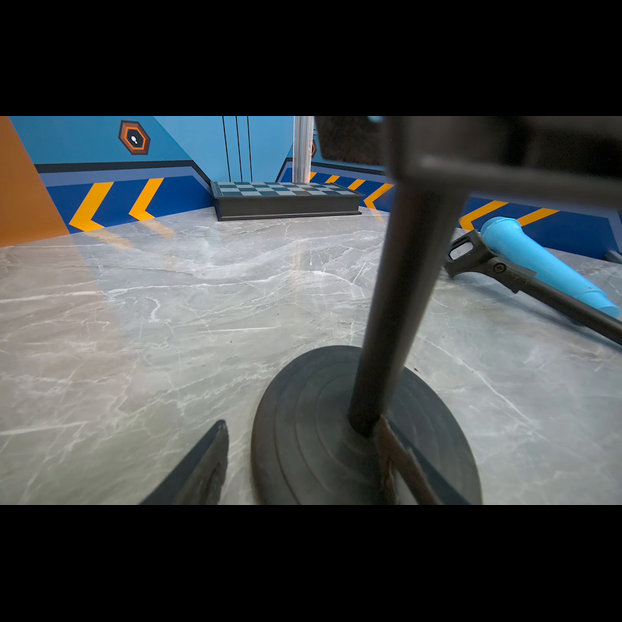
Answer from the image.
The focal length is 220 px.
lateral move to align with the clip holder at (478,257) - Right 20 cm
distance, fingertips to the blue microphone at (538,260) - 36 cm
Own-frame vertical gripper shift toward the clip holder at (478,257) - Up
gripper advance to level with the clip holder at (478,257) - 19 cm
